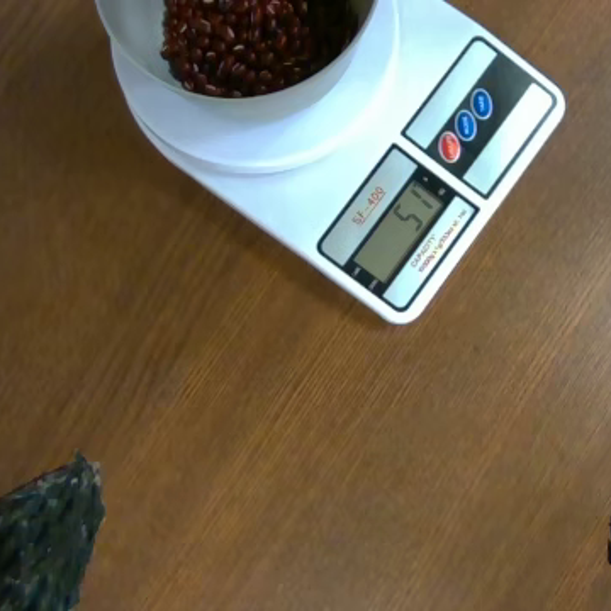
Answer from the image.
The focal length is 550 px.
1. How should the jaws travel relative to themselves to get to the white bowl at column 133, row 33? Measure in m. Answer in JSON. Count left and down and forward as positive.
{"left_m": 0.103, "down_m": -0.075, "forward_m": 0.201}
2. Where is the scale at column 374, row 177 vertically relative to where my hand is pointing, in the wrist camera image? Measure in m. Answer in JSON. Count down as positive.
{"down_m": -0.008}
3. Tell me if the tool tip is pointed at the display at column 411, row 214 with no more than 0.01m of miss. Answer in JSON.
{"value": false}
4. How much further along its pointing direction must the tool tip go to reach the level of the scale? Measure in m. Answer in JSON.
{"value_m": 0.210}
